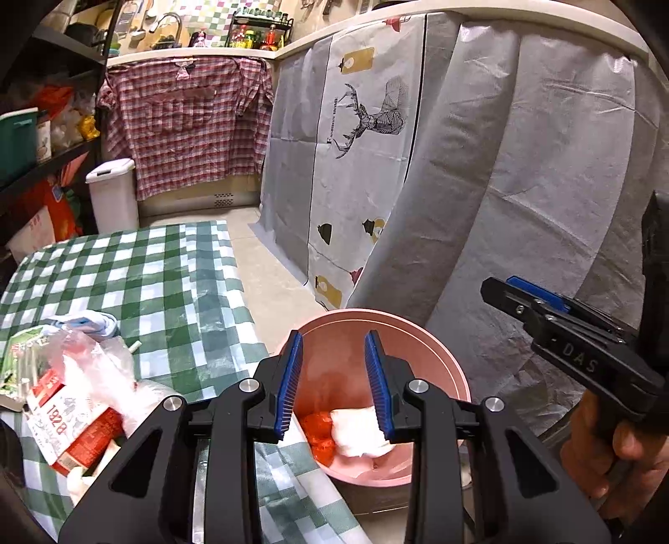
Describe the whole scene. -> A black gripper is held over a pink tub containing an orange item and a white item. To the left, plastic bags and packages lie on a green and white checkered cloth, with dark shelves and a white bin behind. Grey fabric with a deer drawing hangs below the counter on the right, and a red checkered cloth hangs at the back.
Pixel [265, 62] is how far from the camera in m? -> 0.843 meters
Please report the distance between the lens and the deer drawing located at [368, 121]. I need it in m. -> 0.466 meters
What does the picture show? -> A gripper with two black fingers and blue strips is held over a pink tub in a kitchen, beside a table with a green and white checkered cloth.
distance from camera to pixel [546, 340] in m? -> 0.087 meters
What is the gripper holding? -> Nothing; its jaws are open.
